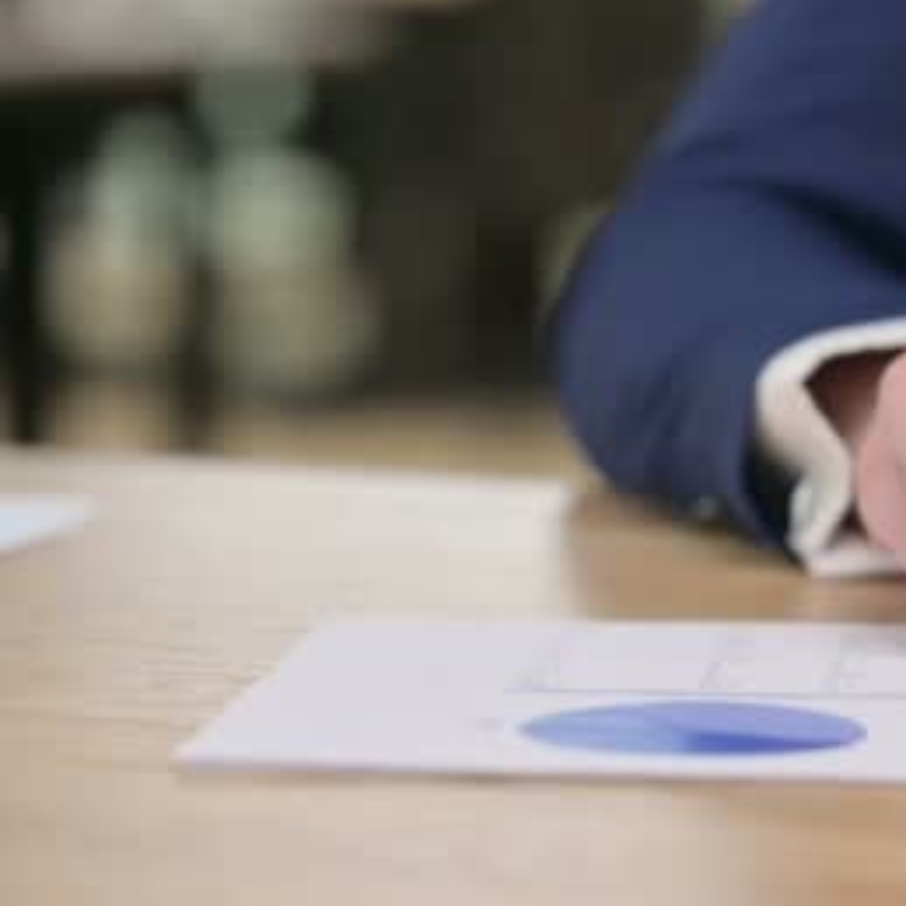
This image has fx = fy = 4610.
The white paper document @ 883,715 lies at roughly 3.2 feet from the camera.
In this image, the depth of the shirt cuff is roughly 3.8 feet.
The estimated depth of the spot at 610,362 from the camera is 4.1 feet.
In the real scene, the white paper document @ 883,715 and the shirt cuff @ 823,446 are separated by 0.7 feet, point to point.
In camera coordinates, the spot at 890,201 has a depth of 4.5 feet.
From the lens, the spot at 620,470 is about 4.1 feet away.
From the viewpoint of this photo, the spot at 729,435 is 3.9 feet away.
